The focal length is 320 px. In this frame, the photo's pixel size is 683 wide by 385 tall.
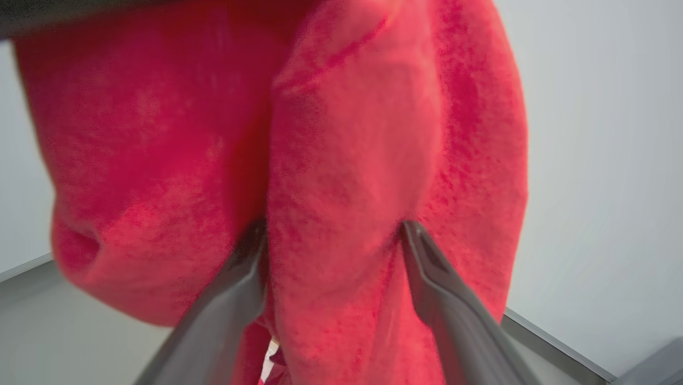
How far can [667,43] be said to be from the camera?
1.331ft

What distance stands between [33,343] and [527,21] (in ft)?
2.989

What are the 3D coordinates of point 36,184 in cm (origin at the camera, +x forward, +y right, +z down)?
(44.6, -46.2, -1.3)

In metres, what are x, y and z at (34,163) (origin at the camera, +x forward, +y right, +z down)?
(0.433, -0.451, -0.043)

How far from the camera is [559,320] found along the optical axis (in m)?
0.610

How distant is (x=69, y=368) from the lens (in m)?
0.446

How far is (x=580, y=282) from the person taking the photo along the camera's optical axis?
0.567 metres

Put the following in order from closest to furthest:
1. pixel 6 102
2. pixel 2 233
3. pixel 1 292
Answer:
pixel 6 102
pixel 2 233
pixel 1 292

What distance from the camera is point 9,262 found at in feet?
1.514

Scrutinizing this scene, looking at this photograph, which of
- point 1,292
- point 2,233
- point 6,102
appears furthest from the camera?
point 1,292

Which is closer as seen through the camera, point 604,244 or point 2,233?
point 2,233

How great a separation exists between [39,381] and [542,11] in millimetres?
912

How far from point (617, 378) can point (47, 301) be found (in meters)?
1.048

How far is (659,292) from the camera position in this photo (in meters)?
0.504

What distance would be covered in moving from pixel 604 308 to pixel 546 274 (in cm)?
10.4

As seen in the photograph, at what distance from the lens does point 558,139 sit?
51.2 cm

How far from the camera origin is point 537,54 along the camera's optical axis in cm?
48.8

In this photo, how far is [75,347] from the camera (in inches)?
18.58

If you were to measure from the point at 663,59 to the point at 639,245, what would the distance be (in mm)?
273

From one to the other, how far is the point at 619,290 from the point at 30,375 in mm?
945

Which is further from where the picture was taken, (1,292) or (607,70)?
(1,292)

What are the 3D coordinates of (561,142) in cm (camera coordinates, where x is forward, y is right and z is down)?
(51.1, 34.5, -7.9)

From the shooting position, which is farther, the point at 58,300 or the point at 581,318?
the point at 581,318
